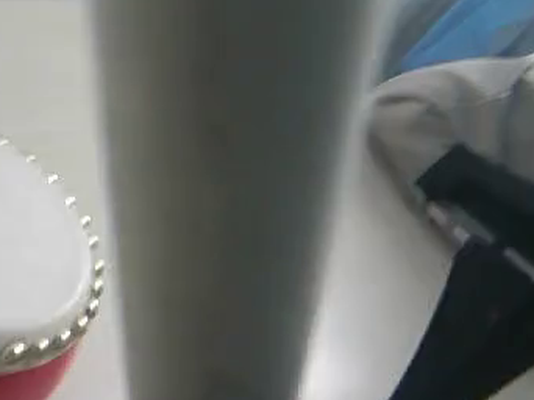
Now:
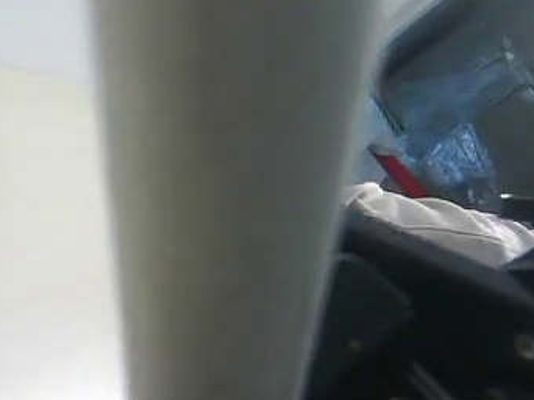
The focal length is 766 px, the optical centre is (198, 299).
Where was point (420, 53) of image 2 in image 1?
out of view
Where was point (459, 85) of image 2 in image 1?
out of view
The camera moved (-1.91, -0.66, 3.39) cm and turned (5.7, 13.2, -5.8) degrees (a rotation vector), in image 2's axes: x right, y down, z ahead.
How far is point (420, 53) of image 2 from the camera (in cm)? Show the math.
In image 1: out of view, so can't triangulate
Depth ≈ 430.1 cm
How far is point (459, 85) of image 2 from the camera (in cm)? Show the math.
In image 1: out of view, so can't triangulate
Depth ≈ 424.8 cm
